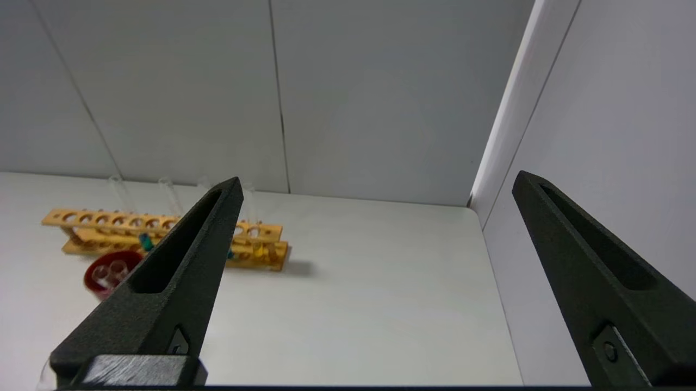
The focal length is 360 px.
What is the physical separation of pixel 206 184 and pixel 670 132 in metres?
0.788

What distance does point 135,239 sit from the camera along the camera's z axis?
2.198 feet

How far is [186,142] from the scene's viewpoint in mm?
740

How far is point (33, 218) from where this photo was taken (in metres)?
0.728

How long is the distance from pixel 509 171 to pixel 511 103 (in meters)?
0.118

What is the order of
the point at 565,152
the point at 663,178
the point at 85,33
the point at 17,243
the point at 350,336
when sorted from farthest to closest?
the point at 17,243 → the point at 85,33 → the point at 350,336 → the point at 565,152 → the point at 663,178

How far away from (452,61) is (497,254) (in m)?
0.354

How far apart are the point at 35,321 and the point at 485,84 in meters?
0.830

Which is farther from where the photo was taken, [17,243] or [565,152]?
[17,243]

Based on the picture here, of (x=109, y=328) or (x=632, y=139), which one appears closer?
(x=109, y=328)

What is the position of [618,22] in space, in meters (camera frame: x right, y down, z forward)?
(0.282, -0.187, 0.369)

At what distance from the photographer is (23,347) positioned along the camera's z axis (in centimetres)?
52.7

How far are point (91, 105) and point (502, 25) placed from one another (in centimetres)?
77.1

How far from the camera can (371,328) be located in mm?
569

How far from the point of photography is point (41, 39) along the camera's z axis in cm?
61.6

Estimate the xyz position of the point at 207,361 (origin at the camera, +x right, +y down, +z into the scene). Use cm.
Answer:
(-21.1, 23.9, 51.8)

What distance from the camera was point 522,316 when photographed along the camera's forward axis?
0.534 meters

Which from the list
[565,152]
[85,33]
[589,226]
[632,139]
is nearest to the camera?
[589,226]

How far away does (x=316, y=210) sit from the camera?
773 millimetres

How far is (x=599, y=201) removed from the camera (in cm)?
38.0

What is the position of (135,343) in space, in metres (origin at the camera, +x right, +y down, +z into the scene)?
(-0.040, 0.027, 0.066)

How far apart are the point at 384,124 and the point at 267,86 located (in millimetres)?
226

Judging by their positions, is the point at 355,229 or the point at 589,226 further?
the point at 355,229
